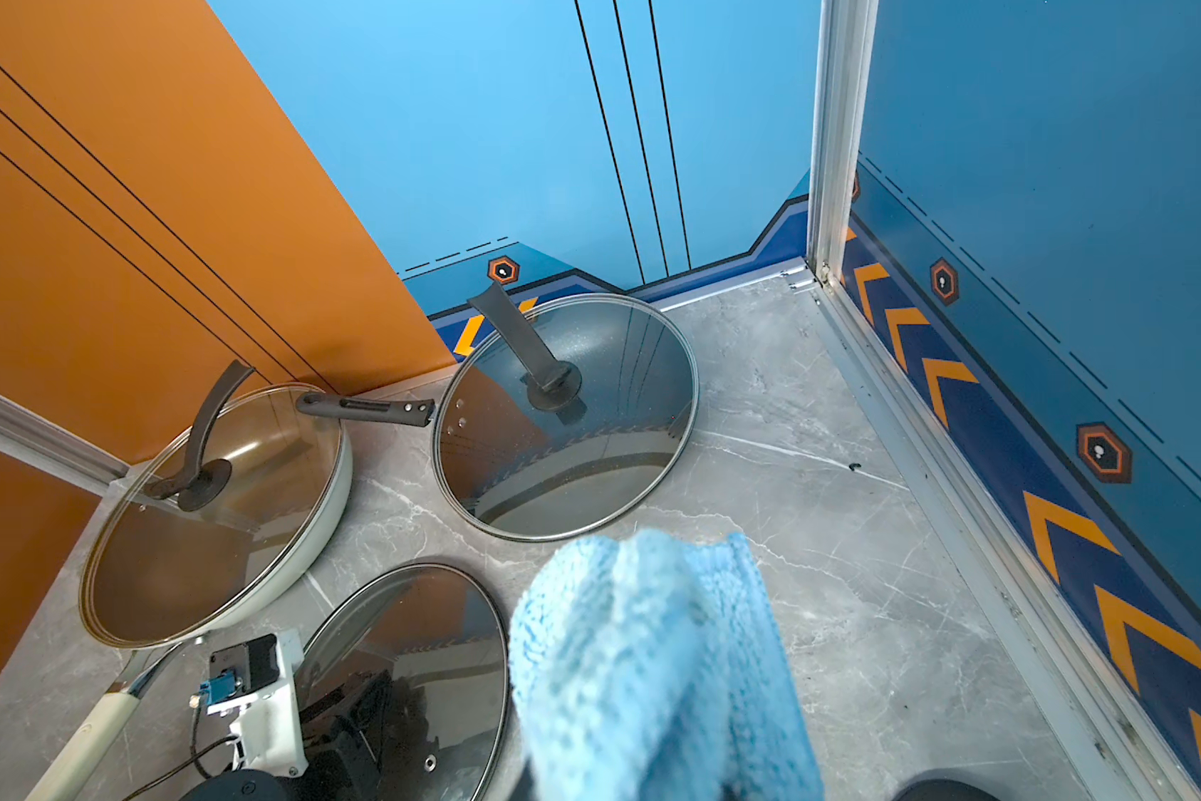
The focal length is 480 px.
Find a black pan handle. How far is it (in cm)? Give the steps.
Pixel: (412, 411)
Opposite edges: (297, 405), (432, 413)
Size in pixels = √((432 - 297)² + (413 - 405)²) = 135 px
True size ≈ 16.7 cm
Depth = focal length × true size / size in pixels = 480 × 16.7 / 135 = 59.4 cm
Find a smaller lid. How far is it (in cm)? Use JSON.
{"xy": [174, 562], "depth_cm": 58.8}
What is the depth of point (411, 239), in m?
0.62
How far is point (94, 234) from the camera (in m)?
0.55
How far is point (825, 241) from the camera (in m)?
0.70
